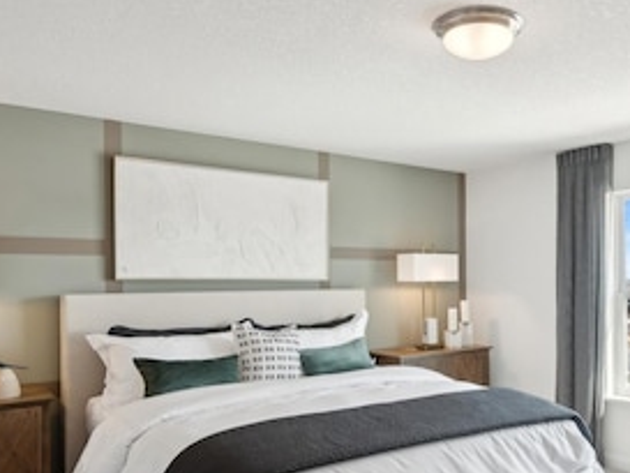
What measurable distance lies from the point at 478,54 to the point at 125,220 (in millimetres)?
2525

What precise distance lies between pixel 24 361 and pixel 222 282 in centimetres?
128

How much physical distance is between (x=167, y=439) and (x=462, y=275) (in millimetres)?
3709

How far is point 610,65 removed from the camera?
117 inches

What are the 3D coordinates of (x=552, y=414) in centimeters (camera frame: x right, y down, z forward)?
(117, 88, 294)

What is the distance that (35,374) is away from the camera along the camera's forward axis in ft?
12.8

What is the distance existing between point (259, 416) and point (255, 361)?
980 mm

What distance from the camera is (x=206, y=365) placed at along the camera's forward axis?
365 centimetres

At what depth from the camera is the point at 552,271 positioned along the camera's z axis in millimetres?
4940

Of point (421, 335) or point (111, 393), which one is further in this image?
point (421, 335)

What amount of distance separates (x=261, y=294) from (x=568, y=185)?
2.45 m

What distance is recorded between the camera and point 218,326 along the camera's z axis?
433cm

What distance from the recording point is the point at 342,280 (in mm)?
5057

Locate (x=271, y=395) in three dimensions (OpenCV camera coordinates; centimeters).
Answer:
(-21, 82, 325)

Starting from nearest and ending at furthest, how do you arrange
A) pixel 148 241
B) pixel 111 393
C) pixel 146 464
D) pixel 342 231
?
pixel 146 464 → pixel 111 393 → pixel 148 241 → pixel 342 231

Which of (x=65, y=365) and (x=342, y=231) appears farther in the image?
(x=342, y=231)

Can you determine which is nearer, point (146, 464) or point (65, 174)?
point (146, 464)

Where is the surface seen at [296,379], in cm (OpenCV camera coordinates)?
(-9, 85, 371)

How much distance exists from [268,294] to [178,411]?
64.5 inches

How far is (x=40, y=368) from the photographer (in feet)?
12.9

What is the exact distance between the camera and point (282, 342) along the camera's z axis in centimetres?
390

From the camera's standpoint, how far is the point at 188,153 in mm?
4486

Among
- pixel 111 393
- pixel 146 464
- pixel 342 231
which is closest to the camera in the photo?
pixel 146 464
